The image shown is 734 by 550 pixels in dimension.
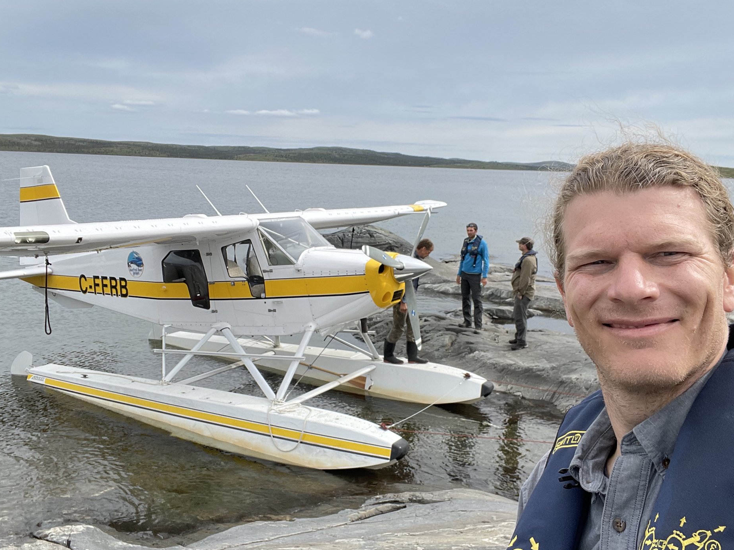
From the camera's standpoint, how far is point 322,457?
787 cm

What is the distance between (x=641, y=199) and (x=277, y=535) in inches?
202

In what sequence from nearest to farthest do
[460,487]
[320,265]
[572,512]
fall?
[572,512] → [460,487] → [320,265]

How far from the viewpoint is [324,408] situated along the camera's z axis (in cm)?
1068

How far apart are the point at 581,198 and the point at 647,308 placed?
28cm

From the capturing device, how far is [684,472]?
1216mm

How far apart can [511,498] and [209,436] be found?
14.2ft

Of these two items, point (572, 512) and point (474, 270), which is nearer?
point (572, 512)

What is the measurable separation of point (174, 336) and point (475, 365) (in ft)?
21.9

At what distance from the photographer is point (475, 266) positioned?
12.9 meters

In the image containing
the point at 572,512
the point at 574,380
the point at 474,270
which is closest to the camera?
the point at 572,512

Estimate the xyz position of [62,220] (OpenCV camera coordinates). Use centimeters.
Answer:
(-628, -112, 1241)

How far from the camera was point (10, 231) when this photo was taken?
7495 millimetres

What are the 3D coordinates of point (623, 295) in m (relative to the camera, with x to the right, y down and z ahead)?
(0.51, 0.04, 1.23)

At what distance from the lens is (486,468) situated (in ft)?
26.5

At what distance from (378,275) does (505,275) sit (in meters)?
16.1

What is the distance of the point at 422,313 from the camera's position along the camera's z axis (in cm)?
1640

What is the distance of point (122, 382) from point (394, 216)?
663cm

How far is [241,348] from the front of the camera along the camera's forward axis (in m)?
9.69

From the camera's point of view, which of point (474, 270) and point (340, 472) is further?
point (474, 270)

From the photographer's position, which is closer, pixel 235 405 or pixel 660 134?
pixel 660 134

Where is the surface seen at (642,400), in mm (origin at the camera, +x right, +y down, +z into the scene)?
(591, 269, 1311)

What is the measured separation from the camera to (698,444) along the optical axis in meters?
1.21
